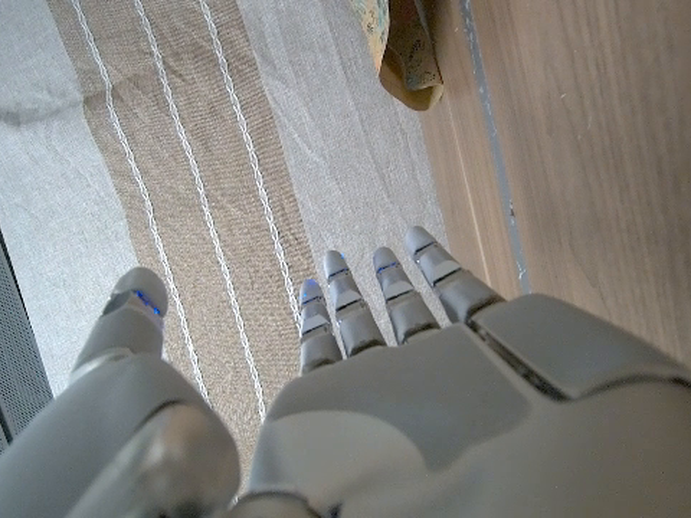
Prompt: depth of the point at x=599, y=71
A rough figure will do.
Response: 15cm.

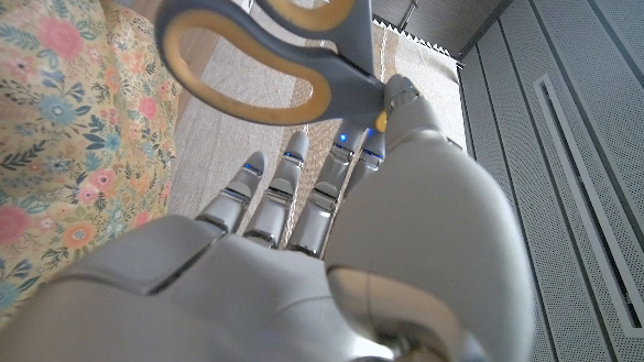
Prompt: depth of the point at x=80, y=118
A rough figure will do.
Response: 20cm.

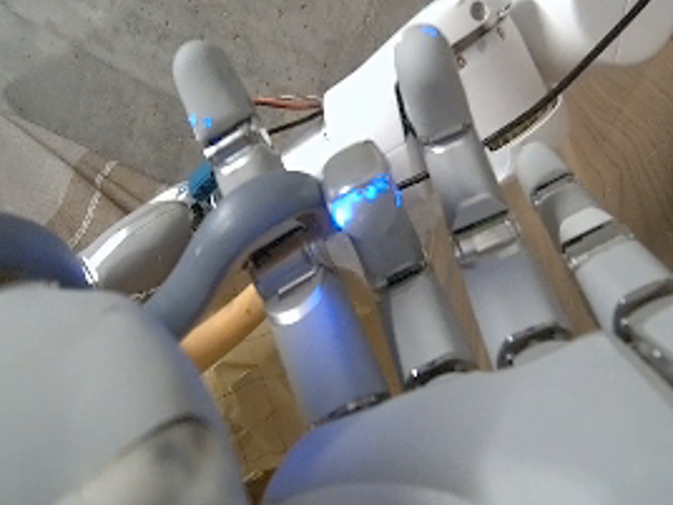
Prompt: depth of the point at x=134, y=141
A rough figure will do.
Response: 113cm.

